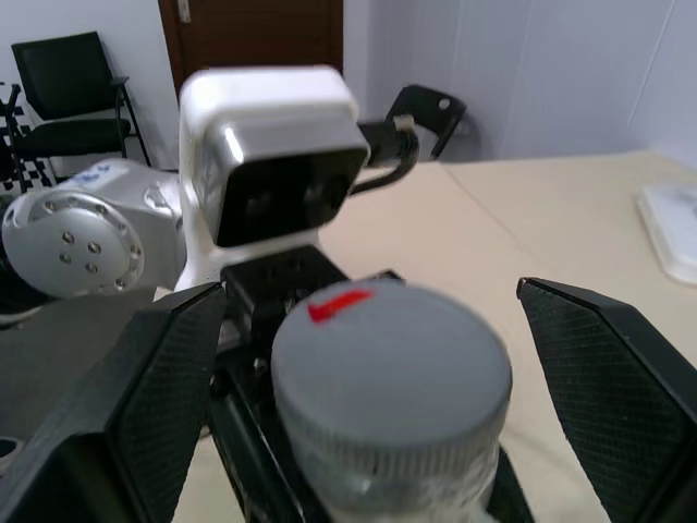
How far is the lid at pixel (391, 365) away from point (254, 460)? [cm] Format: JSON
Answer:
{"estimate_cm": 5.2}
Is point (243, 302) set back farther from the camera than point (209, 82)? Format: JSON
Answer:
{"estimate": true}
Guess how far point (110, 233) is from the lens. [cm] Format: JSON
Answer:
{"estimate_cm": 19.0}
